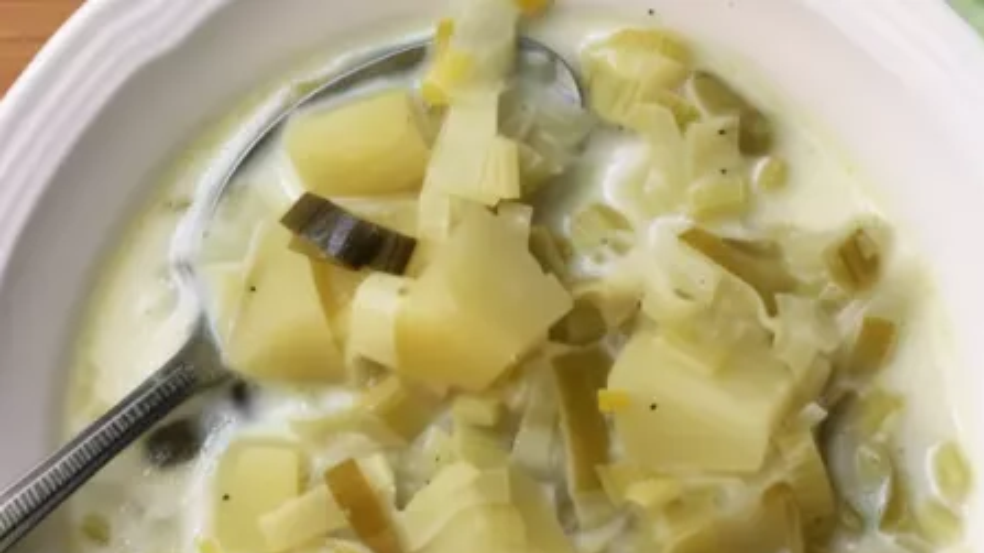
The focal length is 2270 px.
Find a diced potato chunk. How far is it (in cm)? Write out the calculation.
Position in the image: (478, 307)
Opposite edges: (421, 382), (527, 243)
Apparent size = sqrt((527 - 421)^2 + (382 - 243)^2) = 175 px
Actual size: about 2.9 cm
Distance = focal length * actual size / apparent size = 2270 * 2.9 / 175 = 37.6 cm
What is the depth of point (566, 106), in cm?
40.6
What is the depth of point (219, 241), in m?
0.402
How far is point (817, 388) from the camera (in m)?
0.382
